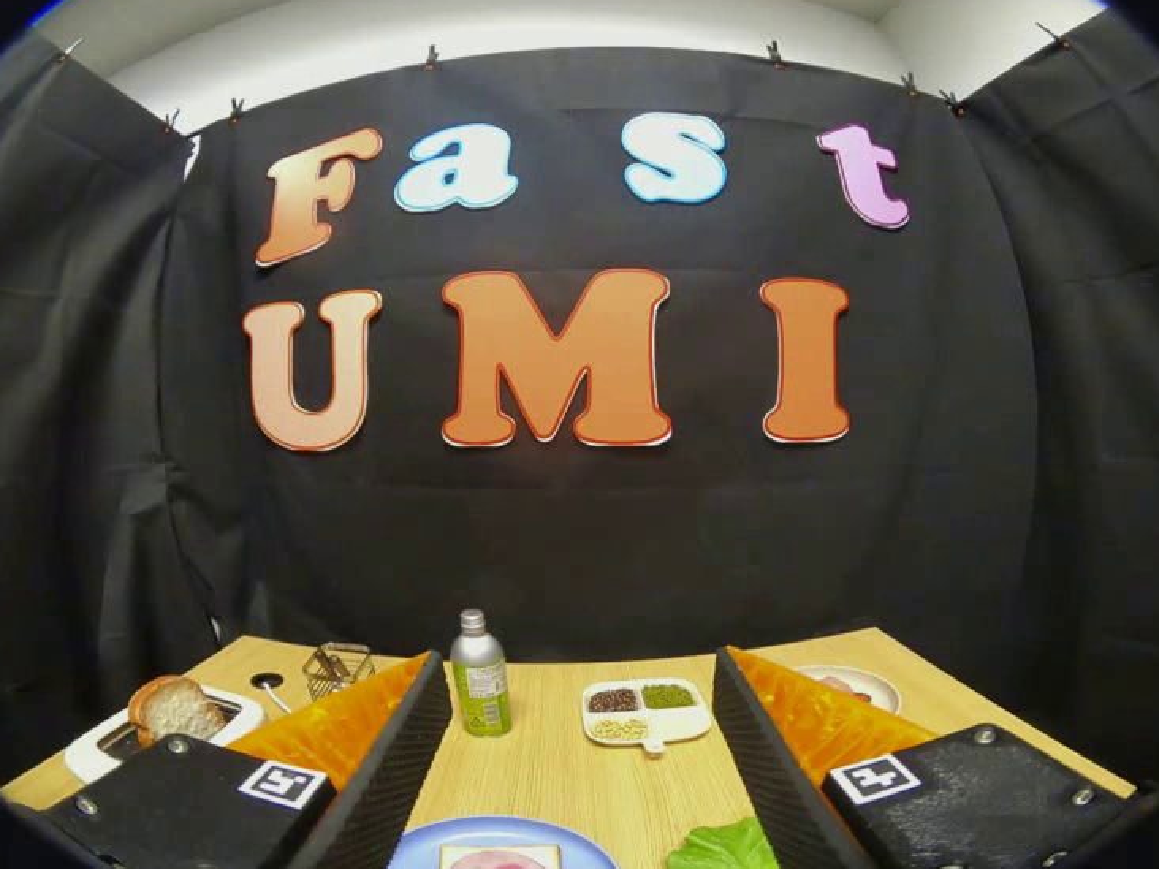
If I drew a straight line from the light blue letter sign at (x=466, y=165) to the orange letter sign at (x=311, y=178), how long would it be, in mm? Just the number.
341
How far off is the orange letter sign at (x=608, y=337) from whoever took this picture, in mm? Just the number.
783
